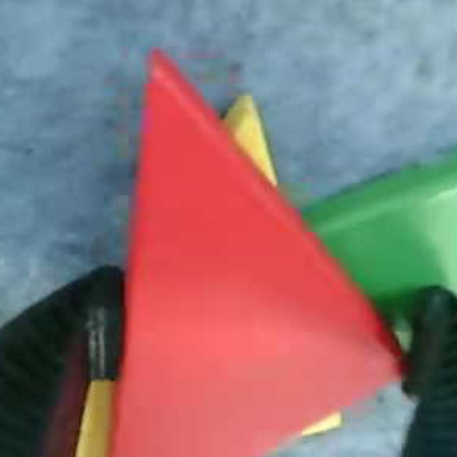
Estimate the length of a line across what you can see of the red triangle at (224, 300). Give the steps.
Actual size ~ 4.0 cm
Endpoints: (125, 290), (377, 316)
Size in the image = sqrt((377 - 125)**2 + (316 - 290)**2) = 253 px
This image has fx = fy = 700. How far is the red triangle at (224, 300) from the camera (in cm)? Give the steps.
Depth = focal length * actual size / size in the image = 700 * 4.0 / 253 = 11.1 cm
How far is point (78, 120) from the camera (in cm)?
11.1
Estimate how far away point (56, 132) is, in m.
0.113
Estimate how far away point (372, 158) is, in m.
0.114
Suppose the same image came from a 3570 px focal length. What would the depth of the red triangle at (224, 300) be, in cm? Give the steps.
Depth = focal length * actual size / size in the image = 3570 * 4.0 / 253 = 56.4 cm
